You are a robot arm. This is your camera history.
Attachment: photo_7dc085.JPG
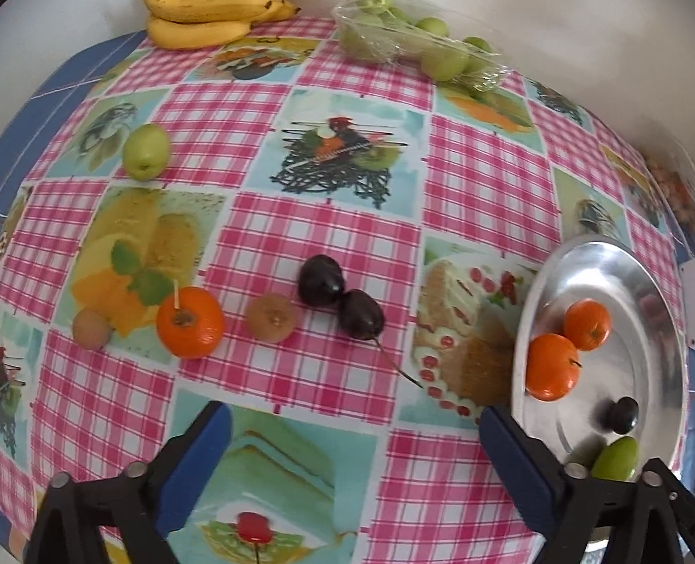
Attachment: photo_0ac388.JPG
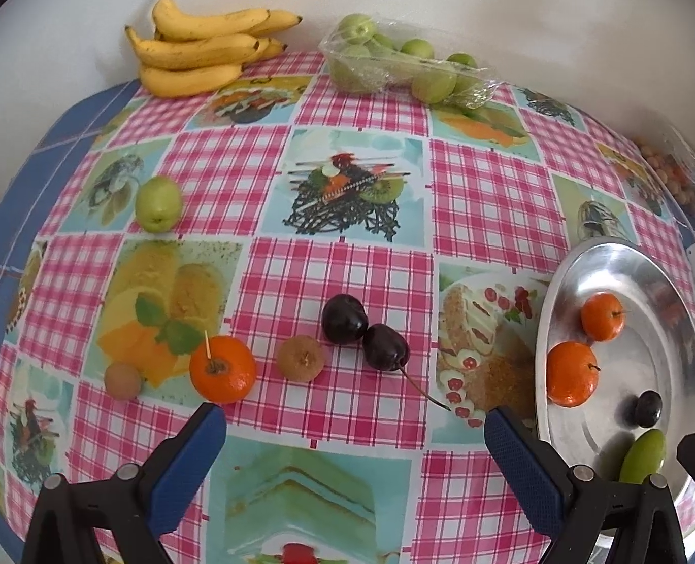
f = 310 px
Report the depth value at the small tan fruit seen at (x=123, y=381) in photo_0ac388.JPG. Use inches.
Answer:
5.8 inches
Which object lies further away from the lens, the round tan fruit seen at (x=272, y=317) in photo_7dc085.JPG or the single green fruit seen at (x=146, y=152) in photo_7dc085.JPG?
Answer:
The single green fruit
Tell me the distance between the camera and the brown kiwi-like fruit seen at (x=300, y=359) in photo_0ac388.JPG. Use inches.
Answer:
6.1 inches
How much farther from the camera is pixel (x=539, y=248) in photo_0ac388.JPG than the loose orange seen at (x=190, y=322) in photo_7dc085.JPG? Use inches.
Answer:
3.1 inches
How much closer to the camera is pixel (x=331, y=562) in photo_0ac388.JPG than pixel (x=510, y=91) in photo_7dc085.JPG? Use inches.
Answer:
6.7 inches
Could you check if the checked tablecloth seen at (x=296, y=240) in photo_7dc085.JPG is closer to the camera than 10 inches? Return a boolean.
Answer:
True
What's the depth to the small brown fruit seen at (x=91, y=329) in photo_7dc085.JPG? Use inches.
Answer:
5.4 inches
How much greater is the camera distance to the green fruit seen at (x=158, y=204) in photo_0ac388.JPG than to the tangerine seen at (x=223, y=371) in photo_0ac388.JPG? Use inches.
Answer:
1.9 inches
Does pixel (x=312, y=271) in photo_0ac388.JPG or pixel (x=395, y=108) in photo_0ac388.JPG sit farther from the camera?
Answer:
Pixel (x=395, y=108) in photo_0ac388.JPG
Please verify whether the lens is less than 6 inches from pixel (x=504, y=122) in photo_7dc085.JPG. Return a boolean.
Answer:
False
